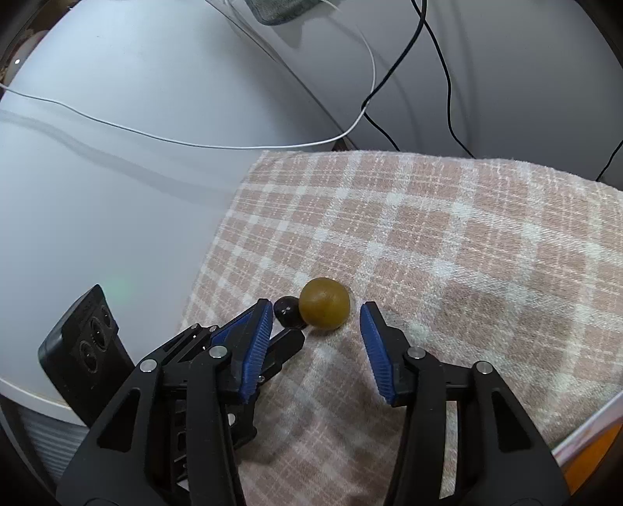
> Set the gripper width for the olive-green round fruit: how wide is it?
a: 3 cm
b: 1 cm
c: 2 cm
a
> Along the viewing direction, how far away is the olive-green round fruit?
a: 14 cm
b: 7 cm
a
